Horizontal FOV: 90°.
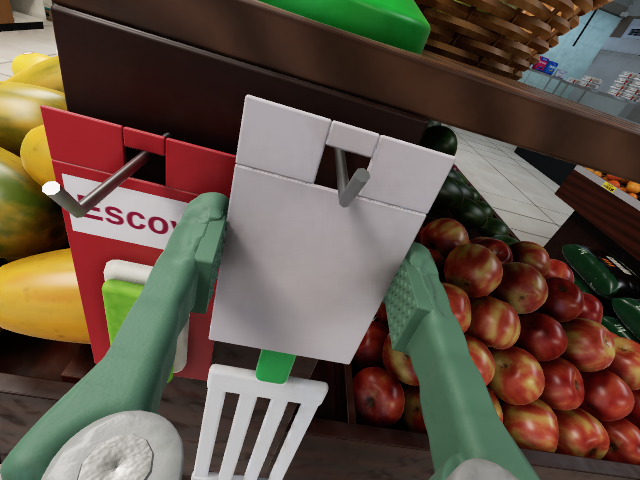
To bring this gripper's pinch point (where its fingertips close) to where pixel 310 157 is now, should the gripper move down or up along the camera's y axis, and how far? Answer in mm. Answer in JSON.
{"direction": "up", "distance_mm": 31}

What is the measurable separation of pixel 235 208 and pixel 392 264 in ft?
0.21

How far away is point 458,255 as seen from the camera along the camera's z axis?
48.2cm

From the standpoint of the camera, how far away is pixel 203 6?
0.405 feet

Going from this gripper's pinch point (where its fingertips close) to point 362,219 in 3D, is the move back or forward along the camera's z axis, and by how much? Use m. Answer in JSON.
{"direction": "back", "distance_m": 0.018}

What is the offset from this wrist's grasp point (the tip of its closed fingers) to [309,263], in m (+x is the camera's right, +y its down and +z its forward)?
(-0.001, 0.005, -0.008)

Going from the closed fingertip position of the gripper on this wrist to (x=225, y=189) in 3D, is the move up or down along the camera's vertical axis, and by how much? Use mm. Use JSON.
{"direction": "up", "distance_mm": 26}

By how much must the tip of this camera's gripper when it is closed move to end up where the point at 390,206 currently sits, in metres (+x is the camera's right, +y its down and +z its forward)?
(0.029, -0.016, -0.021)

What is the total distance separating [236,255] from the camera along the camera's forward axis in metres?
0.13

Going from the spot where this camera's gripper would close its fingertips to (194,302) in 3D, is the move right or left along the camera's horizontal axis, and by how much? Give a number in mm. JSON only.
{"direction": "left", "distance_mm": 36}

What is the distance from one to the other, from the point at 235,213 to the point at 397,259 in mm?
64

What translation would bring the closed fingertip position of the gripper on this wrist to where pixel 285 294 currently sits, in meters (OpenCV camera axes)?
(-0.011, 0.019, 0.001)

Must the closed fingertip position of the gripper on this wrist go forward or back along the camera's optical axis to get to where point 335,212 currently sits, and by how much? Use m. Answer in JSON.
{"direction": "back", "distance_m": 0.020}

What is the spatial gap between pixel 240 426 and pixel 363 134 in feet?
0.61

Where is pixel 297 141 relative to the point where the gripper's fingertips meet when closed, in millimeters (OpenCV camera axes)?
(-4, -36, -33)

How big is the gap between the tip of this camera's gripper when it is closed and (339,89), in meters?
0.07

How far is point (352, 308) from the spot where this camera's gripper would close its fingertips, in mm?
32

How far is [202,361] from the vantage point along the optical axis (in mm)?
213

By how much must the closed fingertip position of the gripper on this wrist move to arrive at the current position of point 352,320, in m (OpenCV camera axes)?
(0.018, 0.032, 0.009)

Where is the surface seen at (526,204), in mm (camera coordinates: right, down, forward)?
(2695, -463, 4206)
